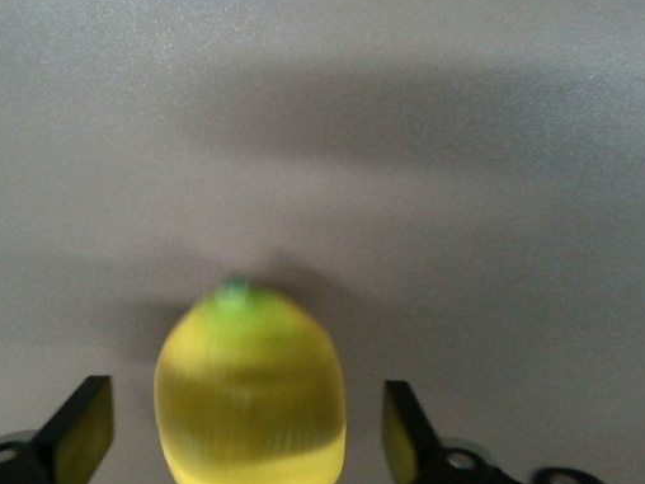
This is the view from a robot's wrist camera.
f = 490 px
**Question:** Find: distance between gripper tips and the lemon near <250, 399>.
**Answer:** 1.4 inches.

